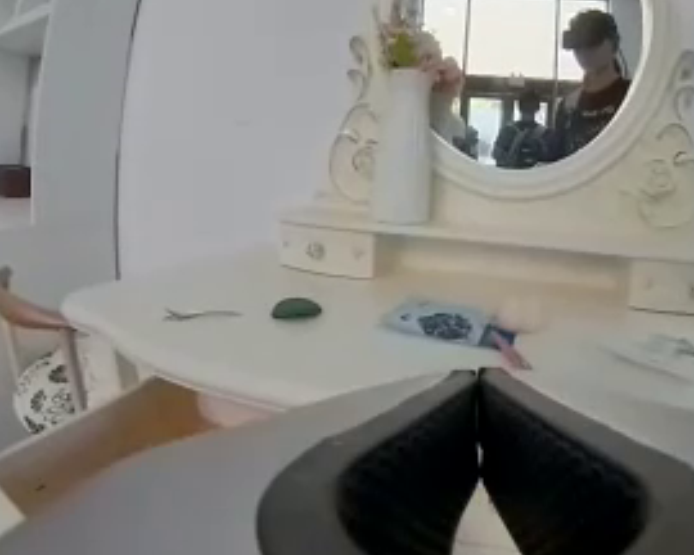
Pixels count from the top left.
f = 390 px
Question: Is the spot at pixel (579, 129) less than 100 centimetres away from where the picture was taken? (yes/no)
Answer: yes

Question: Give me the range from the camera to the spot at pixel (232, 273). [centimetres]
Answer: Close to 62.1 centimetres.

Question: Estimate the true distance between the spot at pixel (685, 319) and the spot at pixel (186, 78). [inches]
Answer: Roughly 44.2 inches.

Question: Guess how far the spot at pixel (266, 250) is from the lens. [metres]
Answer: It's about 0.771 metres away.

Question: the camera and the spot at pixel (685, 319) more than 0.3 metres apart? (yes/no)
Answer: yes

